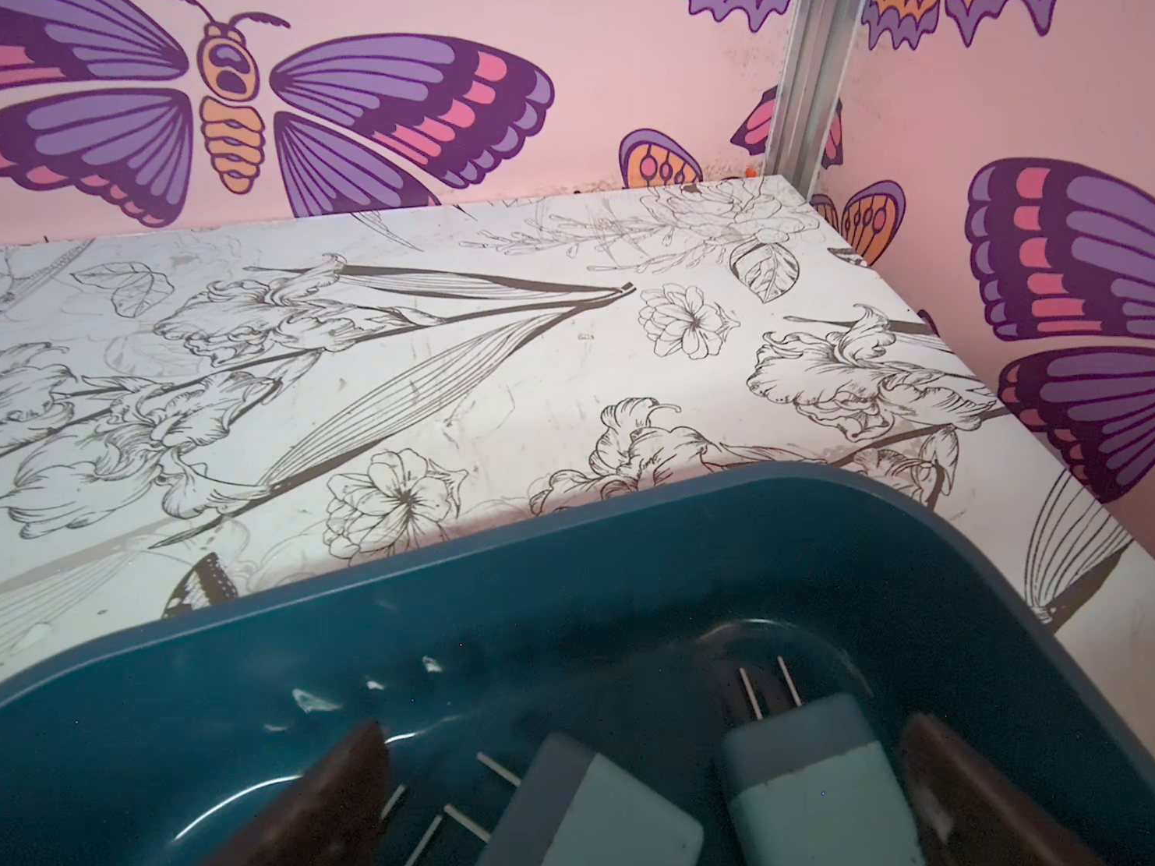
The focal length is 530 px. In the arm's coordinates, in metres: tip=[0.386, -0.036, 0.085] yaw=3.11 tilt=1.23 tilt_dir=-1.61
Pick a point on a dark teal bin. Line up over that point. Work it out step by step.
Dark teal bin: at (583, 622)
Spot straight below the gripper: (643, 818)
Offset right in the picture ≈ -0.020 m
Offset up in the picture ≈ 0.047 m
Picture right, in the arm's axes = (cos(yaw), sin(yaw)) = (cos(3.11), sin(3.11)) = (-1.000, 0.032)
Picture up, in the arm's axes = (-sin(yaw), cos(yaw)) = (-0.032, -1.000)
Move = offset right × picture right + offset up × picture up = -0.020 × (-1.000, 0.032) + 0.047 × (-0.032, -1.000) = (0.018, -0.048) m
New position = tip + move = (0.386, -0.036) + (0.018, -0.048) = (0.404, -0.084) m
Distance to move = √(0.018² + (-0.048)²) = 0.051 m
Lined up before moving (within 0.02 m)? 0.051 ≥ 0.02, so no
